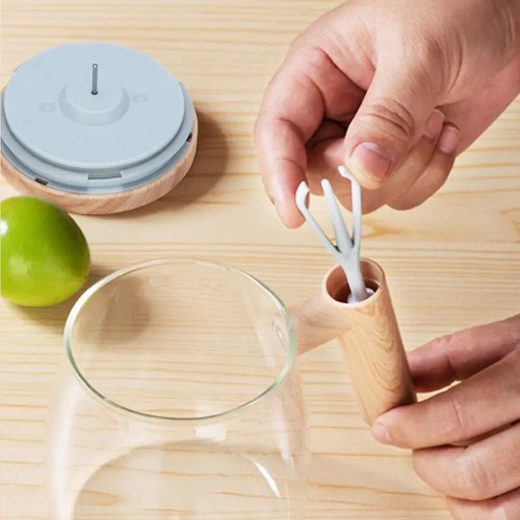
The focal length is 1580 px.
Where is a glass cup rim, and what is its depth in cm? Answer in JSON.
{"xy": [163, 262], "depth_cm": 60.3}
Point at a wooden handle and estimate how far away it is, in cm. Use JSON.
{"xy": [361, 339], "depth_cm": 58.1}
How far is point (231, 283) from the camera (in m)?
0.61
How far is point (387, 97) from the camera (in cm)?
67.0
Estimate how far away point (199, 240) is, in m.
0.75
